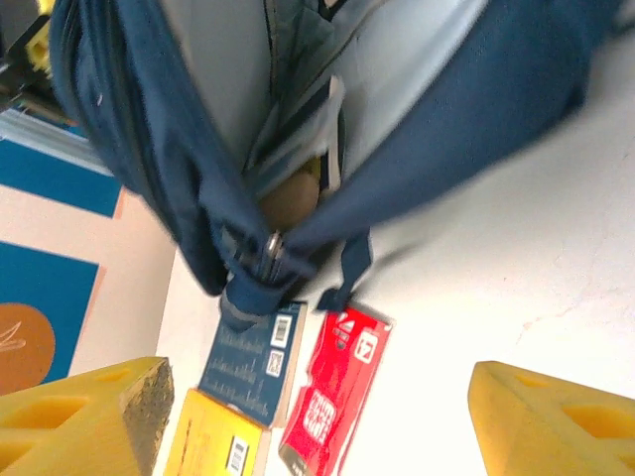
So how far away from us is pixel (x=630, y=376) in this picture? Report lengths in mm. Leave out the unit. 198
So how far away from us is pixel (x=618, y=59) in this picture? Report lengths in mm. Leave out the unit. 250
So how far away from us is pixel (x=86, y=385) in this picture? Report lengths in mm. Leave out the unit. 75
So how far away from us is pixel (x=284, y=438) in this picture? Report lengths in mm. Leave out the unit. 378
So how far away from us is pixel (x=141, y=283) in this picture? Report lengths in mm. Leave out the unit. 844
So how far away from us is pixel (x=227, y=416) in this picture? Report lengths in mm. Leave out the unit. 454
